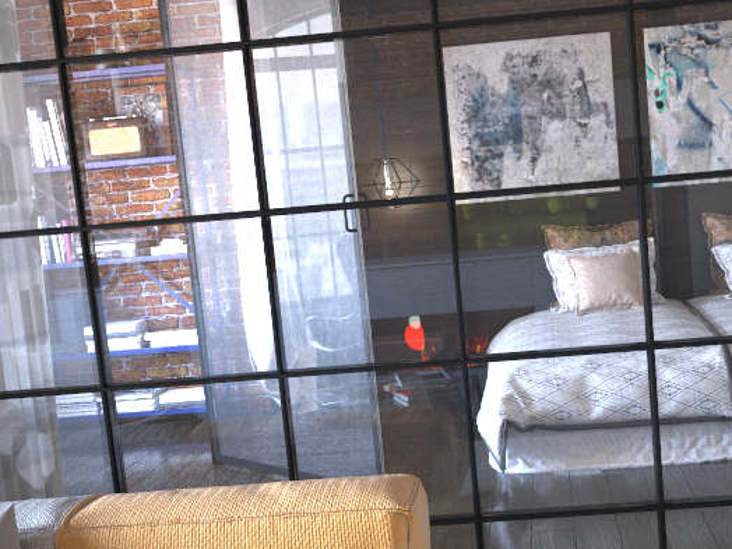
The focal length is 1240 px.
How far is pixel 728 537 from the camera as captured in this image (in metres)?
2.78

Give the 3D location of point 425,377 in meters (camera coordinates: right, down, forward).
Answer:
(0.14, 0.24, 2.85)

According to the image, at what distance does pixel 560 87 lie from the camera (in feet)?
9.05

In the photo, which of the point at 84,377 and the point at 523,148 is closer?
the point at 523,148

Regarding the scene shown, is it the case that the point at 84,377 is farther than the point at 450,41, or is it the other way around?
the point at 84,377

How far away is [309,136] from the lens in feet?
9.34

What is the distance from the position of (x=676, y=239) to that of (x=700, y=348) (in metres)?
0.25

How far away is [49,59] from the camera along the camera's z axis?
2906mm

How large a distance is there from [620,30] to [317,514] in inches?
49.1

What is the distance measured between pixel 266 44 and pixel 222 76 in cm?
12

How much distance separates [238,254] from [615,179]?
0.87 metres

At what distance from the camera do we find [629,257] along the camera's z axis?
2.77m

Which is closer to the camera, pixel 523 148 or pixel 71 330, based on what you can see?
pixel 523 148

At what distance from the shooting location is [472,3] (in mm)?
2771

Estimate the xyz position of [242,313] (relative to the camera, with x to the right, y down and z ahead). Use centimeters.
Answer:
(-28, 9, 290)

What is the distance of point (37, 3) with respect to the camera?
9.54ft

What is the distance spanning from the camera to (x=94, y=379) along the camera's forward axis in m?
2.96

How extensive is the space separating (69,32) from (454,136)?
2.94ft

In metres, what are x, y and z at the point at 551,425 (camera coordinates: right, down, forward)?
(0.43, 0.35, 2.82)

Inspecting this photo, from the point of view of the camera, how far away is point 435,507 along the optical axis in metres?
2.87

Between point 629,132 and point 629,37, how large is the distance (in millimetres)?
205
